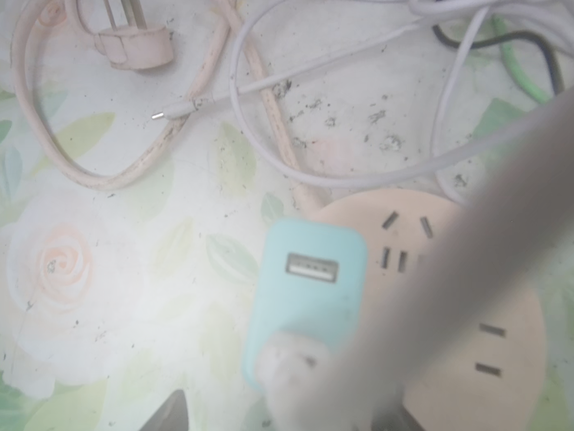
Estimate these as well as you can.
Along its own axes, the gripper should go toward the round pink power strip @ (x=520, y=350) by 0.084 metres to the right and 0.015 metres up.
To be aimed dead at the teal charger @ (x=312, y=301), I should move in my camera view up.
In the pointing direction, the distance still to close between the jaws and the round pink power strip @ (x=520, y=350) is 0.008 metres.
